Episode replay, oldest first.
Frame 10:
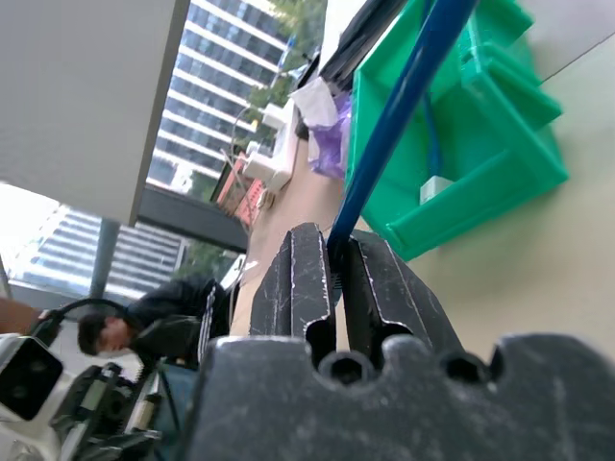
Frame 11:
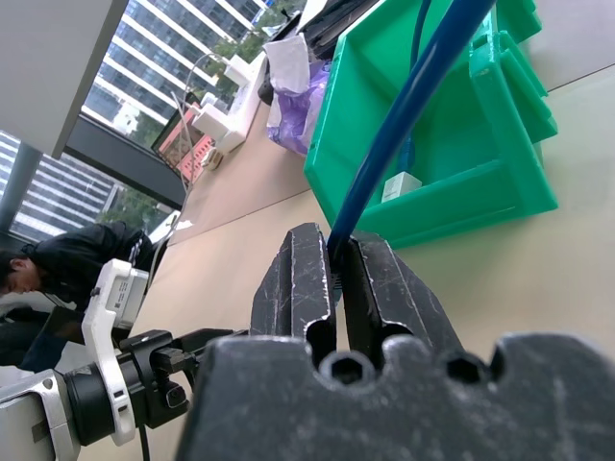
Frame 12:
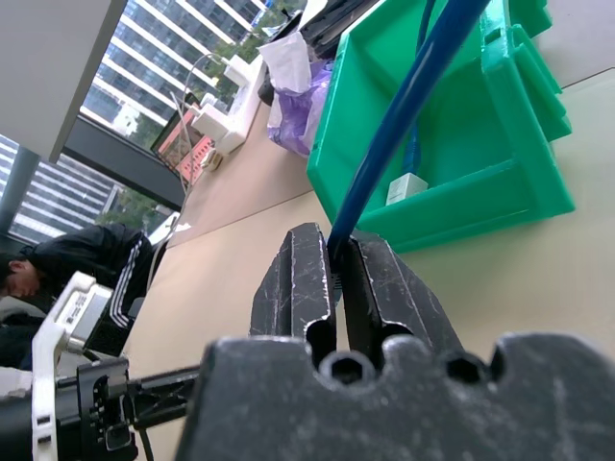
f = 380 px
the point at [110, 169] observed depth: 132.3 cm
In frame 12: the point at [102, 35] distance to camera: 84.3 cm
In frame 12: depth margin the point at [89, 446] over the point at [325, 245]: 11.9 cm
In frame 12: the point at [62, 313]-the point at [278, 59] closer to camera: The point at [62, 313]
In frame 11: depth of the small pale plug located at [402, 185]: 24.3 cm
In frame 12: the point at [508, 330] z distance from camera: 17.1 cm
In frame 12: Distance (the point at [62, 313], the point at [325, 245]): 21.4 cm
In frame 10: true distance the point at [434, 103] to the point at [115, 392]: 34.8 cm
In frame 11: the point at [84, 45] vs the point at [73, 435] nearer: The point at [73, 435]
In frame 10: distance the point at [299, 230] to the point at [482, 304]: 17.8 cm
